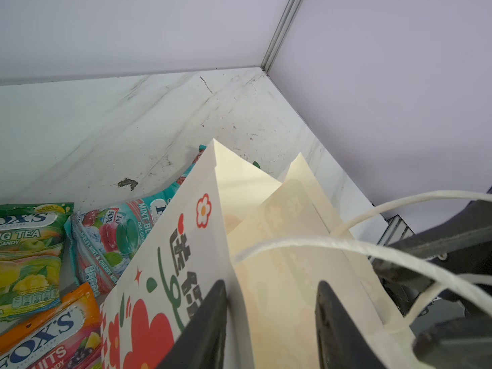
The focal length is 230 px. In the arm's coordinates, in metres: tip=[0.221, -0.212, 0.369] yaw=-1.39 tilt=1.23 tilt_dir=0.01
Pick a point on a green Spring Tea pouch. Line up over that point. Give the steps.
Green Spring Tea pouch: pixel (9, 256)
Spot straight below the gripper: (169, 356)
Error right in the picture ≈ -0.225 m
Error up in the picture ≈ 0.090 m
Picture right, in the arm's axes = (cos(yaw), sin(yaw)) = (cos(-1.39), sin(-1.39)) = (0.180, -0.984)
Picture up, in the arm's axes = (-sin(yaw), cos(yaw)) = (0.984, 0.180)
Move = error right × picture right + error up × picture up = -0.225 × (0.180, -0.984) + 0.090 × (0.984, 0.180) = (0.048, 0.238) m
New position = tip + move = (0.221, -0.212) + (0.048, 0.238) = (0.269, 0.026) m
Distance to move = √(0.048² + 0.238²) = 0.243 m
Lined up to begin with (within 0.02 m)? 0.243 ≥ 0.02, so no
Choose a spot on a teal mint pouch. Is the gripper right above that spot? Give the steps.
Teal mint pouch: pixel (114, 242)
Spot straight below the gripper: (169, 356)
Error right in the picture ≈ -0.119 m
Error up in the picture ≈ 0.126 m
Picture right, in the arm's axes = (cos(yaw), sin(yaw)) = (cos(-1.39), sin(-1.39)) = (0.180, -0.984)
Picture up, in the arm's axes = (-sin(yaw), cos(yaw)) = (0.984, 0.180)
Move = error right × picture right + error up × picture up = -0.119 × (0.180, -0.984) + 0.126 × (0.984, 0.180) = (0.103, 0.140) m
New position = tip + move = (0.221, -0.212) + (0.103, 0.140) = (0.324, -0.072) m
Distance to move = √(0.103² + 0.140²) = 0.174 m
Lined up (within 0.02 m)? 0.174 ≥ 0.02, so no
